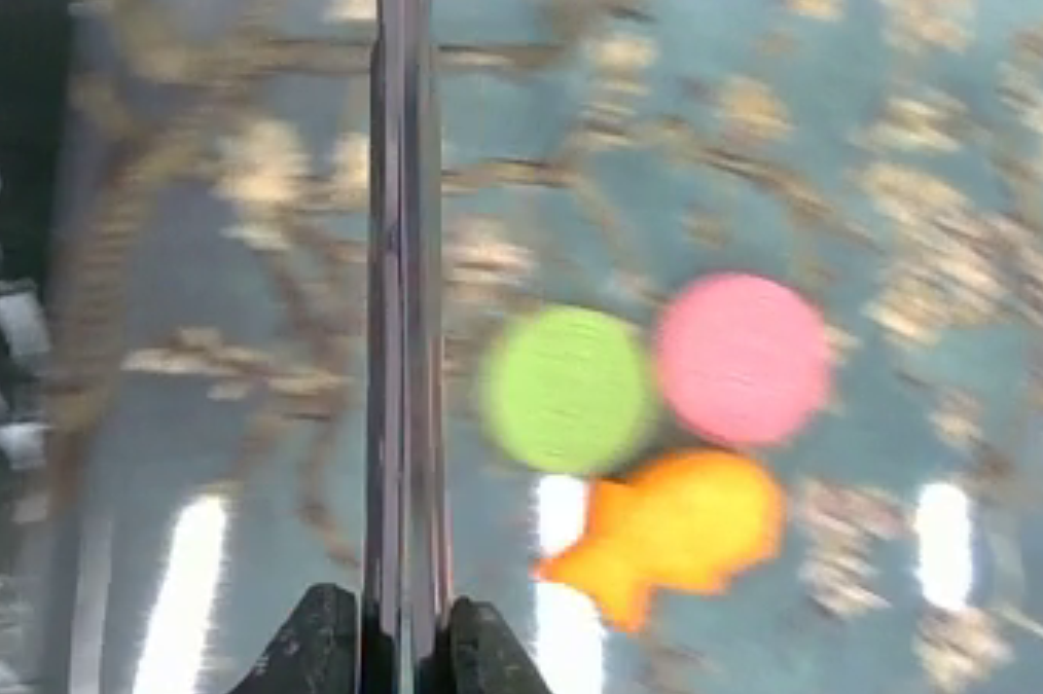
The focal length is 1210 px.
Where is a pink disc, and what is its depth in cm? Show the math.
Location: (742, 350)
Endpoints: (658, 360), (828, 360)
Size in pixels = 828 - 658 = 170 px
Actual size: about 4.7 cm
Depth = focal length * actual size / size in pixels = 1210 * 4.7 / 170 = 33.5 cm
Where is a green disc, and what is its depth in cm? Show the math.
Location: (569, 384)
Endpoints: (482, 390), (652, 390)
Size in pixels = 652 - 482 = 170 px
Actual size: about 4.5 cm
Depth = focal length * actual size / size in pixels = 1210 * 4.5 / 170 = 32.0 cm
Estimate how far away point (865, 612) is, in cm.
32.7
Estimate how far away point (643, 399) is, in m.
0.32
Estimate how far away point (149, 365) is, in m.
0.32
